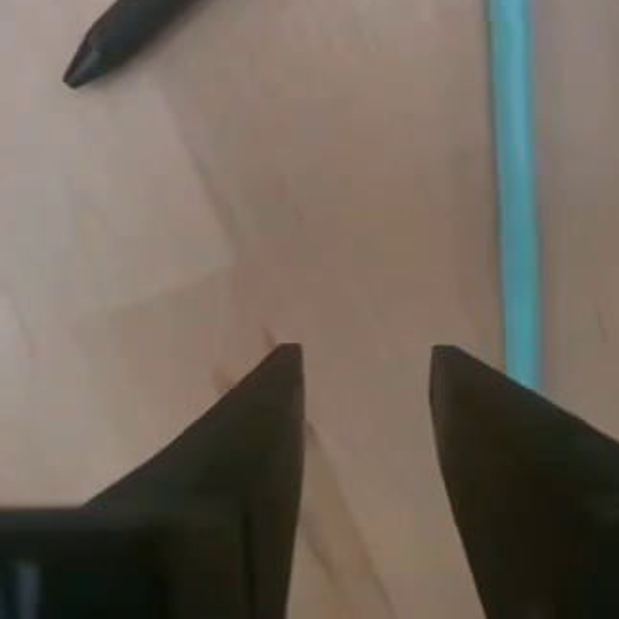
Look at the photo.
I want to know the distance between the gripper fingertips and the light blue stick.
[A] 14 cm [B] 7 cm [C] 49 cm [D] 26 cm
B
